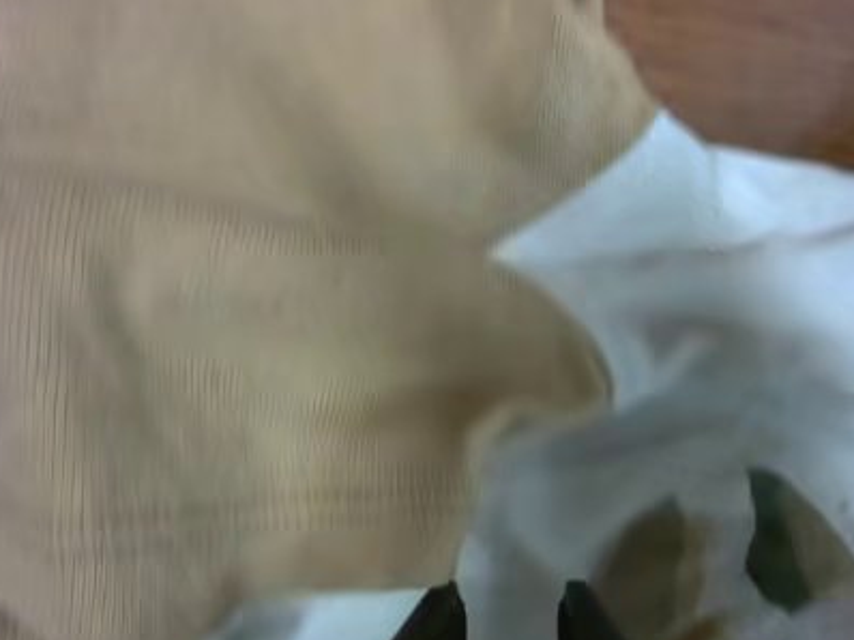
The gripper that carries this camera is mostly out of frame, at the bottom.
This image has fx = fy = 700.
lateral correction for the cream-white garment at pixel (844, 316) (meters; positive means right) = 0.072
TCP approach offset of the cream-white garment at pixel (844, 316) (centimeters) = 7.2
